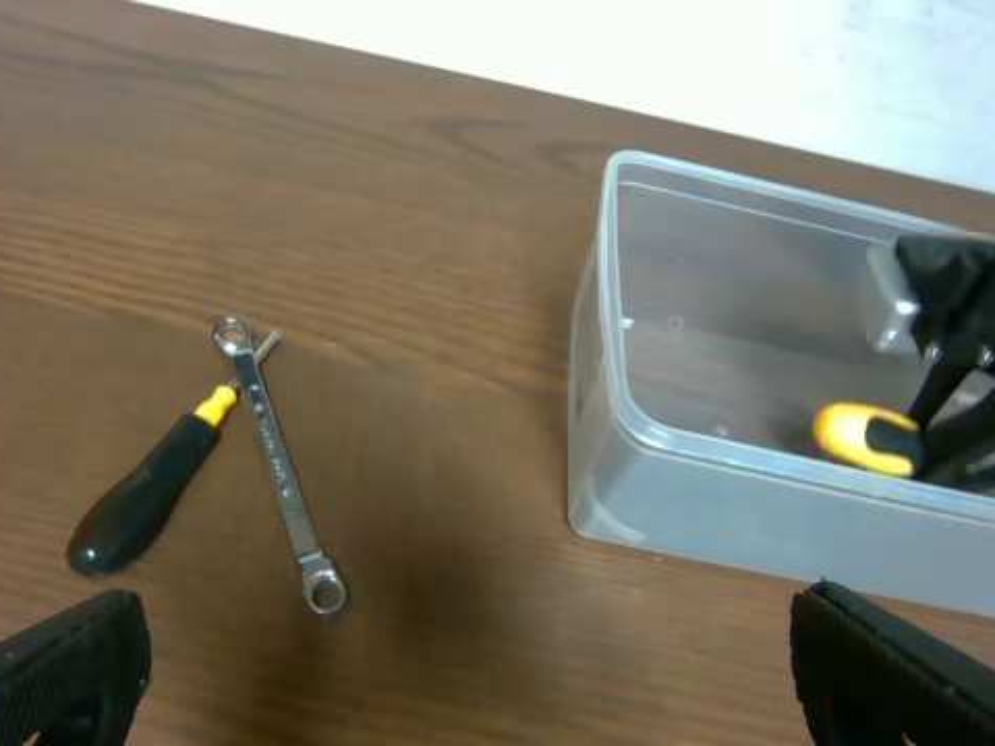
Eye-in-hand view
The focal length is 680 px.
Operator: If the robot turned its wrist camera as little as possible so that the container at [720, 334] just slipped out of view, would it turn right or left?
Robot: left
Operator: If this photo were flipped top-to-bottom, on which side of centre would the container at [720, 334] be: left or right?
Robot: right
